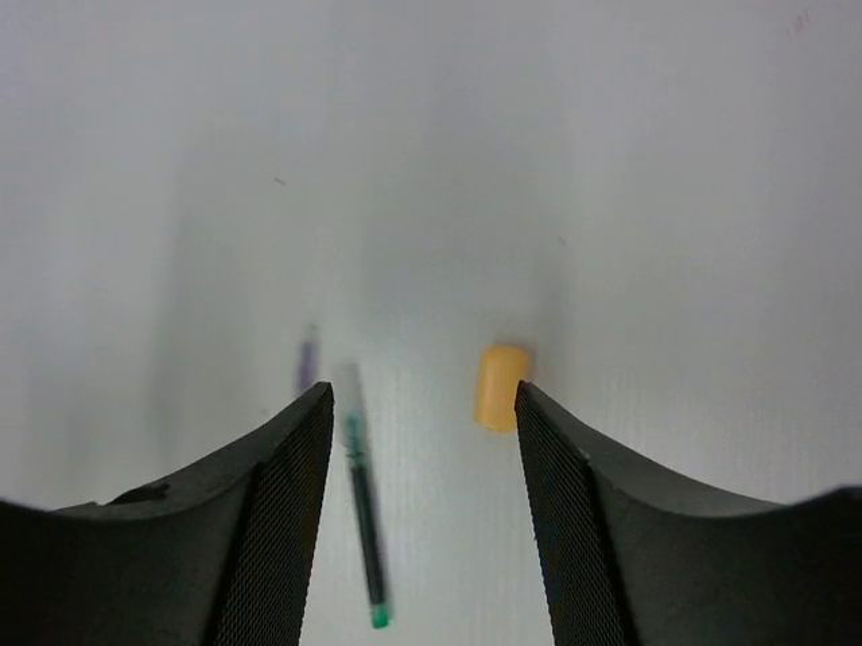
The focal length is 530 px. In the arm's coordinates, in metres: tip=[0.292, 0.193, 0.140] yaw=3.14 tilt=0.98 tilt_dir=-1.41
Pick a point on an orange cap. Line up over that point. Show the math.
Orange cap: at (504, 364)
Where the gripper would land: (479, 386)
Offset right in the image ≈ 0.013 m
Offset up in the image ≈ 0.011 m
Image right, in the arm's axes = (cos(yaw), sin(yaw)) = (cos(3.14), sin(3.14)) = (-1.000, 0.002)
Image up, in the arm's axes = (-sin(yaw), cos(yaw)) = (-0.002, -1.000)
Move = offset right × image right + offset up × image up = 0.013 × (-1.000, 0.002) + 0.011 × (-0.002, -1.000) = (-0.013, -0.011) m
Goal = tip + move = (0.292, 0.193) + (-0.013, -0.011) = (0.279, 0.182) m
Distance to move = √((-0.013)² + (-0.011)²) = 0.017 m
Already lined up (within 0.02 m)? 0.017 < 0.02, so yes
